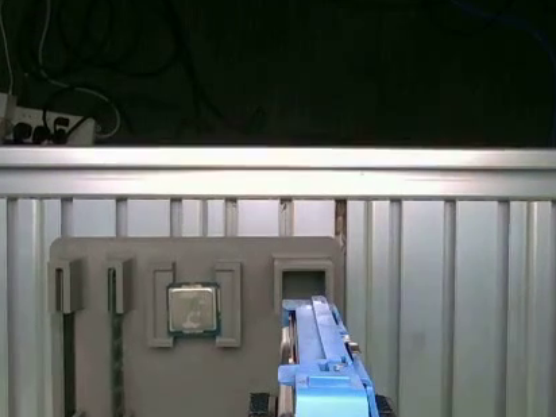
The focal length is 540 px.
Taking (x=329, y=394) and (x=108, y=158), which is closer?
(x=329, y=394)

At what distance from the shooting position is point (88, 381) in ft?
1.256

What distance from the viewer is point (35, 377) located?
15.43 inches

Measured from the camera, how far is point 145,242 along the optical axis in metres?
0.380

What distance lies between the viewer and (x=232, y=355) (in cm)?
38.1

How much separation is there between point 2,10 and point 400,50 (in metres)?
0.917

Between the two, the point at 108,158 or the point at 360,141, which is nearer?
the point at 108,158

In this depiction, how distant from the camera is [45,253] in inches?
15.33

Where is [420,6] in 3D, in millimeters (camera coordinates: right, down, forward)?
(326, -463, 1209)

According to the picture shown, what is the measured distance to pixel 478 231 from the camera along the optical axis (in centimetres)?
38.8

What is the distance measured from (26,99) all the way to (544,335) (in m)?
1.190

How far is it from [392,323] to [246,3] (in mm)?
1000

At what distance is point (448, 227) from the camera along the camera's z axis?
0.390 metres

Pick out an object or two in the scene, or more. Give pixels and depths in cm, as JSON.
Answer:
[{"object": "grey fixture plate", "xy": [193, 351], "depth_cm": 38.1}, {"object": "disk", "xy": [324, 410], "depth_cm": 12.2}, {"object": "processor chip", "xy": [193, 312], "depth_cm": 36.8}]

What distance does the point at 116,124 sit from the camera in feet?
4.010

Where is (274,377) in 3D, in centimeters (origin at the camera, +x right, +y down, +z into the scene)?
(-0.2, 12.1, 38.2)

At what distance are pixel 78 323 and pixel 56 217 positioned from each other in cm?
7.8

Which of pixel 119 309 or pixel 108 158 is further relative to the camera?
pixel 108 158
